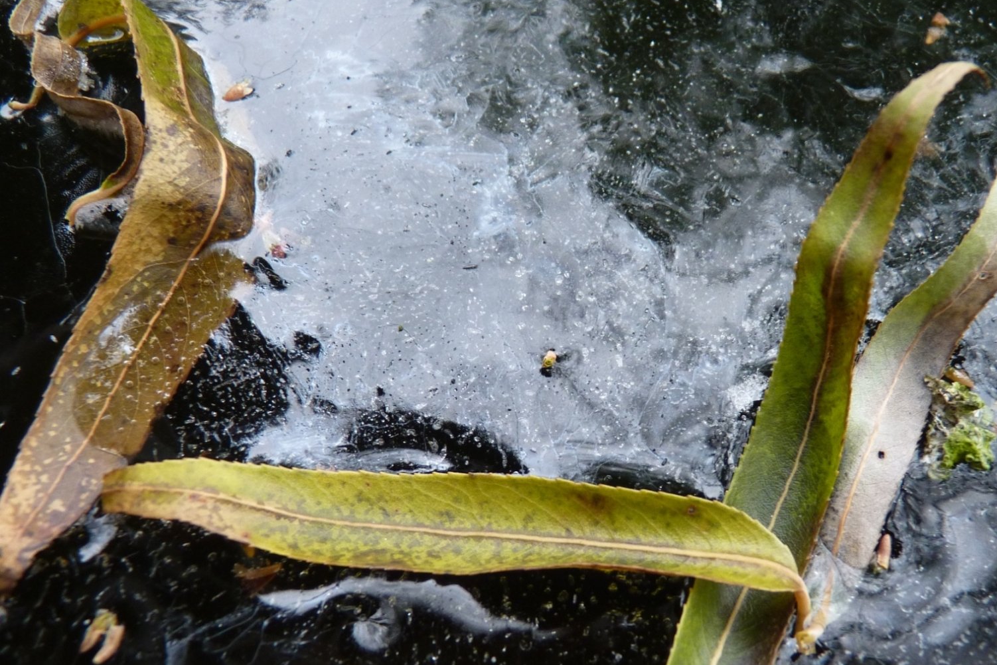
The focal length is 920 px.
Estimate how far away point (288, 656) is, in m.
0.101
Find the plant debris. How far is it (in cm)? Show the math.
Pixel: (957, 429)
Edges: (950, 474), (954, 380)
Apparent size = √((954 − 950)² + (474 − 380)²) = 94 px
Real size ≈ 1.1 cm
Distance = focal length × real size ÷ apparent size = 920 × 1.1 ÷ 94 = 10.8 cm
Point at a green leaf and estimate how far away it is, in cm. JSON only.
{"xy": [783, 459], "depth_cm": 10.6}
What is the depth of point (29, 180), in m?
0.128
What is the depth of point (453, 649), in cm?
10.1
